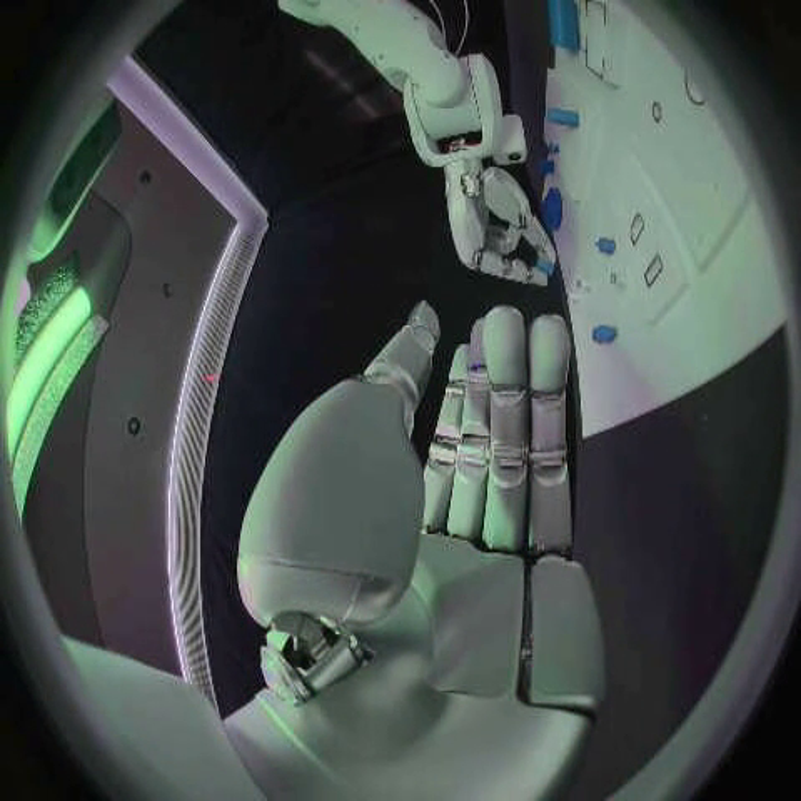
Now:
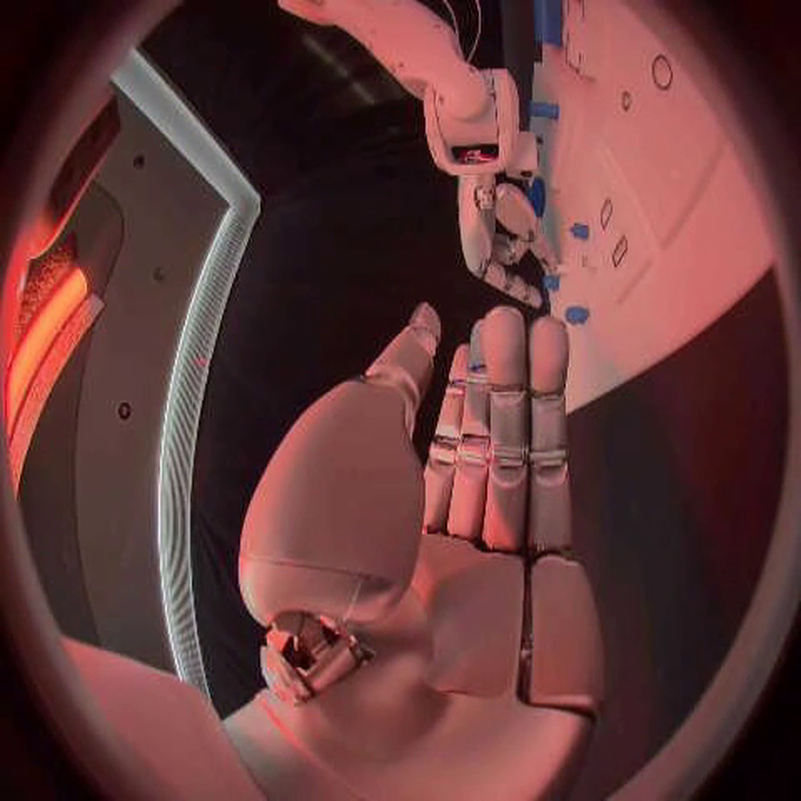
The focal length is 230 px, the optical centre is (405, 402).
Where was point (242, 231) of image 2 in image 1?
[250, 246]
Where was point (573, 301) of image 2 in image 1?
[600, 319]
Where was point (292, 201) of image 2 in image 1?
[300, 215]
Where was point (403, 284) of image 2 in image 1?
[415, 299]
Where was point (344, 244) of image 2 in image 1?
[354, 258]
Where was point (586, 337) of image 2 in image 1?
[614, 358]
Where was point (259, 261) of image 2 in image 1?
[268, 276]
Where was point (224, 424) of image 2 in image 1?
[234, 441]
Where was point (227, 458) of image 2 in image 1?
[238, 474]
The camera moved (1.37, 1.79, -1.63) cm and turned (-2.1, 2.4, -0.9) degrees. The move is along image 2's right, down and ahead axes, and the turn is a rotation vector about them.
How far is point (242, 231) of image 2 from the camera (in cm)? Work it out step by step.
Same point in image 1: (250, 246)
Lens distortion: too large to triangulate
Depth by eye ≈ 108.7 cm
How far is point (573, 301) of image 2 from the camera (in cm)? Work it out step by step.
Same point in image 1: (600, 319)
Lens distortion: too large to triangulate
Depth by eye ≈ 23.7 cm
